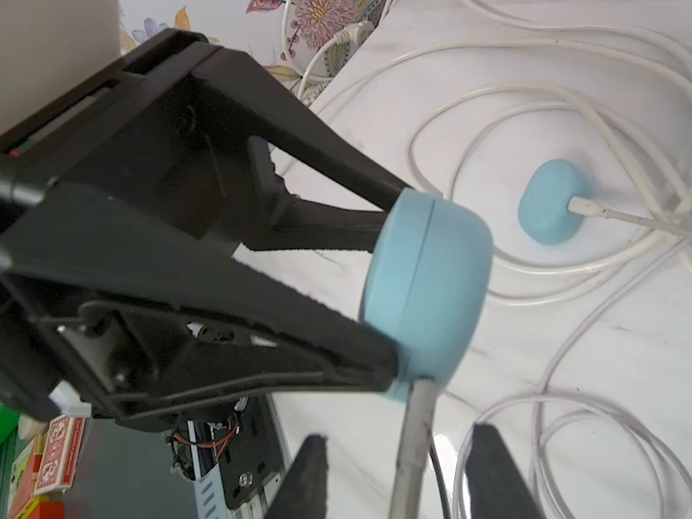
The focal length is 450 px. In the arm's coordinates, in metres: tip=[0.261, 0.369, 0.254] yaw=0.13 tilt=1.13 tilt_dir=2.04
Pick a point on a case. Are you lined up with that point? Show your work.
Case: pixel (426, 288)
Spot straight below the gripper: (622, 494)
Error right in the picture ≈ 0.016 m (measured in the arm's xy plane; from this camera angle, the point appears left of the landing spot)
Error up in the picture ≈ 0.030 m
Picture right, in the arm's axes = (cos(yaw), sin(yaw)) = (cos(0.13), sin(0.13)) = (0.992, 0.130)
Picture up, in the arm's axes = (-sin(yaw), cos(yaw)) = (-0.130, 0.992)
Move = error right × picture right + error up × picture up = 0.016 × (0.992, 0.130) + 0.030 × (-0.130, 0.992) = (0.012, 0.032) m
Goal = tip + move = (0.261, 0.369) + (0.012, 0.032) = (0.273, 0.401) m
Length of the move = √(0.012² + 0.032²) = 0.034 m
Lined up (within 0.02 m)? 0.034 ≥ 0.02, so no
